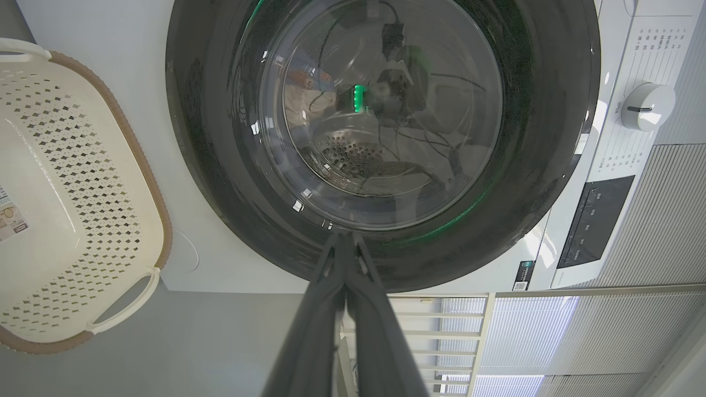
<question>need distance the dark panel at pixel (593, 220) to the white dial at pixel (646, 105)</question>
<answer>about 153 millimetres</answer>
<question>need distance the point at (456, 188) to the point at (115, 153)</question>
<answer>about 452 millimetres</answer>
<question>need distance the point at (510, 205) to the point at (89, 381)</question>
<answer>about 640 millimetres</answer>
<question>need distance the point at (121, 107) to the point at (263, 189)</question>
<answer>about 220 millimetres</answer>
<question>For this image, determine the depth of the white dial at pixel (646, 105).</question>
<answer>about 262 millimetres</answer>
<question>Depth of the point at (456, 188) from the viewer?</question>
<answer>about 336 millimetres</answer>
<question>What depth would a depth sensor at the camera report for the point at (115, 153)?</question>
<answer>about 350 millimetres</answer>
